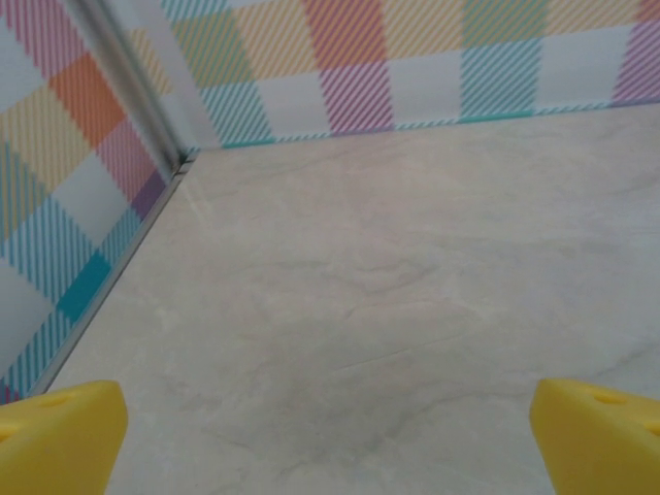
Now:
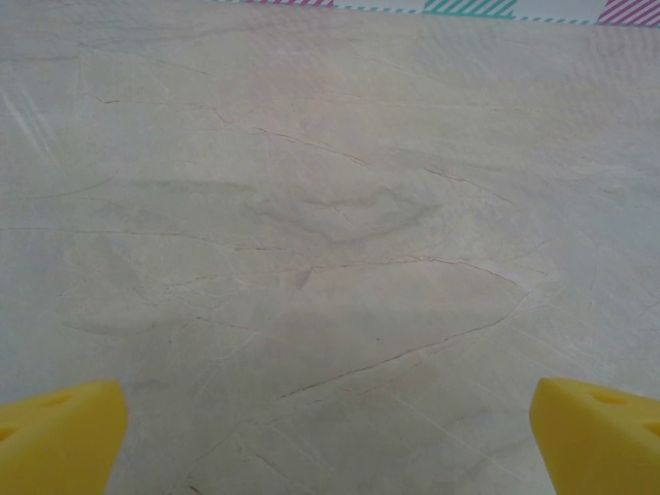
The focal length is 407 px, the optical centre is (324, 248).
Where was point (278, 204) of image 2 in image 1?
[341, 272]
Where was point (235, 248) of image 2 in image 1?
[316, 297]
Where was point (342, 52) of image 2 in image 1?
[392, 165]
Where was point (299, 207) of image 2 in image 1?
[352, 273]
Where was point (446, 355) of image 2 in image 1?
[423, 352]
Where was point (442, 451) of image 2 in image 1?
[411, 398]
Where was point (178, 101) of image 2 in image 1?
[290, 213]
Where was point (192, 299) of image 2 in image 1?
[293, 324]
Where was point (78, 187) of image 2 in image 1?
[240, 268]
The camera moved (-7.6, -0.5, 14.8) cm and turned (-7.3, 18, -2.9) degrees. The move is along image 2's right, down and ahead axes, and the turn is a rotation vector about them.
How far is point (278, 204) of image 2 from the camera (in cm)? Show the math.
Same point in image 1: (341, 272)
Lens distortion: small
With the camera's turn undone = (341, 272) rotated by (7.3, -18, 2.9) degrees = (210, 217)
Parallax in x = 210 − 278 = -68 px
Pixels from centre = 210 − 324 = -114 px
Depth = (focal length × move right − pixels from centre × move ahead) ÷ parallax = (407 × (-7.6) − (-114) × 14.8) ÷ (-68) = (-3093.2 − (-1687.2)) ÷ (-68) = -1406 ÷ (-68) = 20.7 cm
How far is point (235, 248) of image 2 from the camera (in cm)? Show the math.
Same point in image 1: (316, 297)
Lens distortion: small
With the camera's turn undone = (316, 297) rotated by (7.3, -18, 2.9) degrees = (182, 242)
Parallax in x = 182 − 235 = -53 px
Pixels from centre = 182 − 324 = -142 px
Depth = (focal length × move right − pixels from centre × move ahead) ÷ parallax = (407 × (-7.6) − (-142) × 14.8) ÷ (-53) = (-3093.2 − (-2101.6)) ÷ (-53) = -991.6 ÷ (-53) = 18.7 cm
